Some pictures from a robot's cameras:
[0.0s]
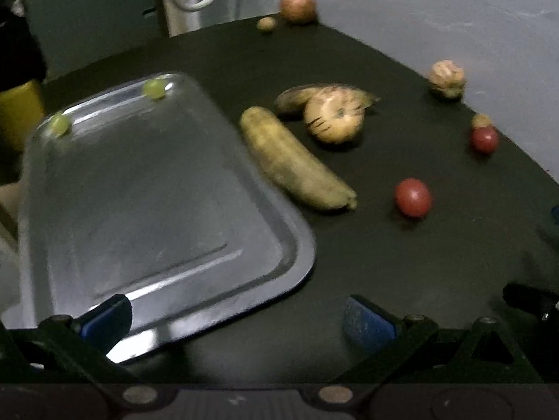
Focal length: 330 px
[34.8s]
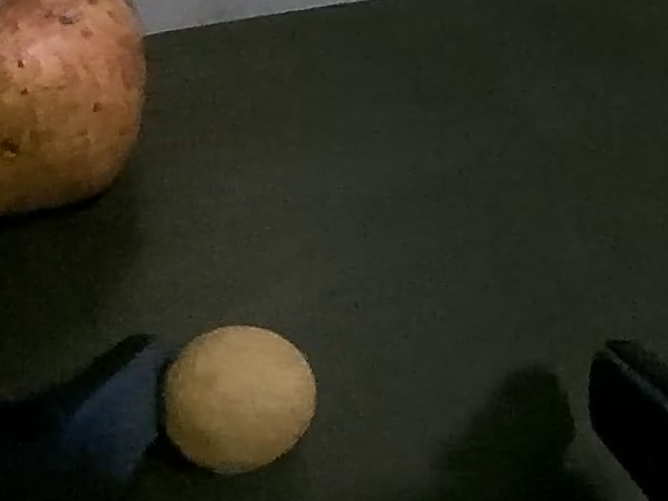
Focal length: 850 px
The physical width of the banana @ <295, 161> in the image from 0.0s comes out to 38 millimeters.
